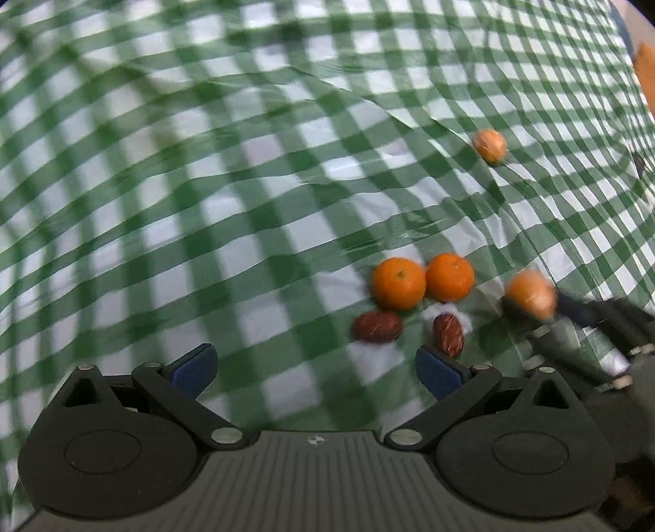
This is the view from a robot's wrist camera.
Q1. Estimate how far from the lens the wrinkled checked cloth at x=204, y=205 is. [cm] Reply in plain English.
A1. It's about 25.9 centimeters away.

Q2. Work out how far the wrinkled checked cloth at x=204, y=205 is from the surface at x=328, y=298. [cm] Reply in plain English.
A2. 14.3 centimeters

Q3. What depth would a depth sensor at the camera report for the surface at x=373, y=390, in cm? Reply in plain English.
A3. 18.0 centimeters from the camera.

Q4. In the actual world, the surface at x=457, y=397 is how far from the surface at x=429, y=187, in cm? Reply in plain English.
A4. Just about 23.2 centimeters.

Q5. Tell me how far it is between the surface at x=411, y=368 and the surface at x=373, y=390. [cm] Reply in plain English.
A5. Best guess: 2.9 centimeters.

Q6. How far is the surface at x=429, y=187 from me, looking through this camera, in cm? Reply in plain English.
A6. About 26.4 centimeters from the camera.

